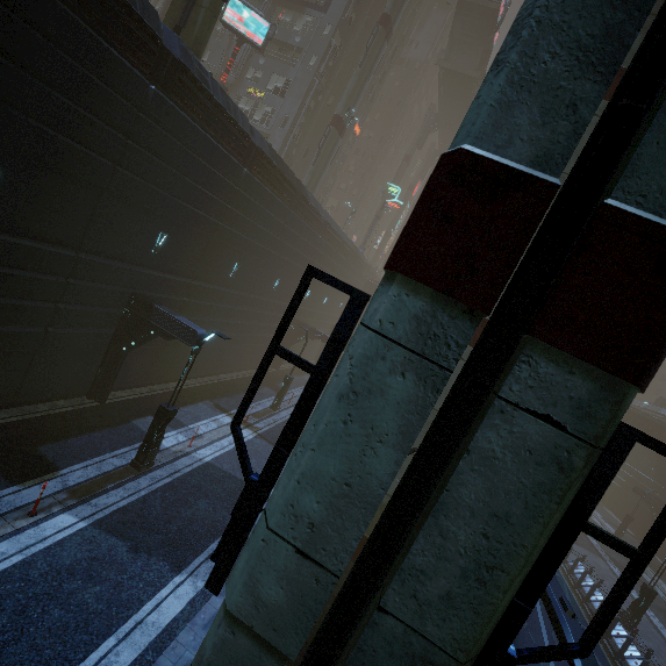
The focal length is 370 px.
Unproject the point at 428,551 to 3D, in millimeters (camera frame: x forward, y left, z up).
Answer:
(2968, -777, -1773)

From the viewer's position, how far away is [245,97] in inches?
1468

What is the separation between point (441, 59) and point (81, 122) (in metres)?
46.6

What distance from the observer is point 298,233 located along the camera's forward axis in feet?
86.1

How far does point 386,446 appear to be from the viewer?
3077 millimetres

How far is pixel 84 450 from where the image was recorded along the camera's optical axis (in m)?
13.0

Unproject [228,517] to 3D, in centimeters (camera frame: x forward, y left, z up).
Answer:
(1307, 363, -648)

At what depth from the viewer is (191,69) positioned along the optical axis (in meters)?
13.7

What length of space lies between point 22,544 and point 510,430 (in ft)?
38.1

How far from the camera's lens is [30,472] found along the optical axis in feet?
36.6

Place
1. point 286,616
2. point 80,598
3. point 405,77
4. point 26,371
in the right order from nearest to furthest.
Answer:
1. point 286,616
2. point 80,598
3. point 26,371
4. point 405,77

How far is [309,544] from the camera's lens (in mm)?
3240

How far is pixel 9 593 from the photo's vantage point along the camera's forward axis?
8.02 metres

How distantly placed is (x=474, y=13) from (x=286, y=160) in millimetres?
25531

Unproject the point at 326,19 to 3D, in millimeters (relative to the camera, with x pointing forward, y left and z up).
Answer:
(35098, 570, 29291)

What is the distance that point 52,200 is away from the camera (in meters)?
11.4

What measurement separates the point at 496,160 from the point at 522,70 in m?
0.73

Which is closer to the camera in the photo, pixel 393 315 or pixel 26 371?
pixel 393 315

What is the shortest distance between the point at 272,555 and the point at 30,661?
25.0ft

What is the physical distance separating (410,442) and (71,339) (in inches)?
593

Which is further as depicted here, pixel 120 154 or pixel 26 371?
pixel 26 371

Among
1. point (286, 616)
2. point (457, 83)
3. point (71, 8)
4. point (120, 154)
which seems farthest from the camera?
point (457, 83)

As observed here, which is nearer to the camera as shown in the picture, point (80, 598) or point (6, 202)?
point (80, 598)
